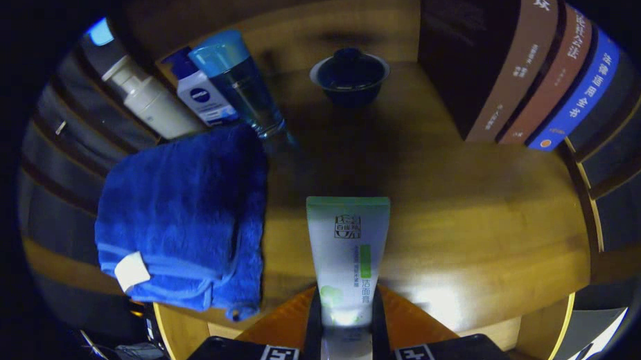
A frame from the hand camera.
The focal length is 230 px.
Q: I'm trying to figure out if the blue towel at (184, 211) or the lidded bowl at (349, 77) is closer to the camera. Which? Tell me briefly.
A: Closer: the blue towel
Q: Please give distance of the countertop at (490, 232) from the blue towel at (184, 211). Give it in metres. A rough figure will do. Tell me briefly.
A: Roughly 0.25 m.
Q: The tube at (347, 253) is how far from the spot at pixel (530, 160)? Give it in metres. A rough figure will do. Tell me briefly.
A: Roughly 0.24 m in a straight line.
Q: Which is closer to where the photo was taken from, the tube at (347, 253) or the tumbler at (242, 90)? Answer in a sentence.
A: The tube sits closer.
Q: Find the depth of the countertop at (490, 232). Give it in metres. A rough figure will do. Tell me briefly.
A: 0.15 m, roughly.
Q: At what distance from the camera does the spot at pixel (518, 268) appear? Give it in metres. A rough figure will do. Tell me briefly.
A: Maybe 0.13 m.
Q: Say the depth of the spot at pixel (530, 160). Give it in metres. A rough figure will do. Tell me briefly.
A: Somewhere near 0.17 m.
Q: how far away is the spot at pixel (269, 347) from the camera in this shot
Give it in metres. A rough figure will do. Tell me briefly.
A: Roughly 0.06 m.
